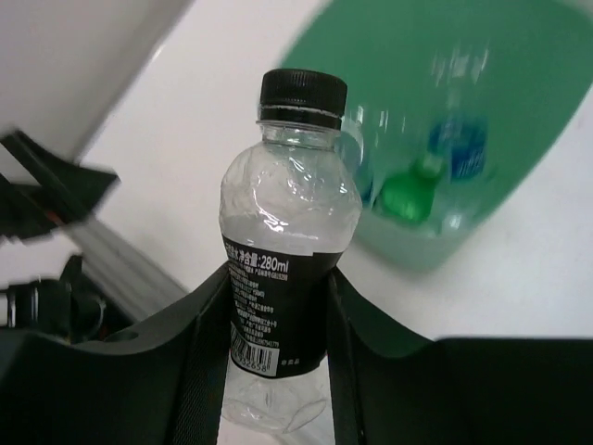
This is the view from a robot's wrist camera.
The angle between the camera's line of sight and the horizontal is 67 degrees.
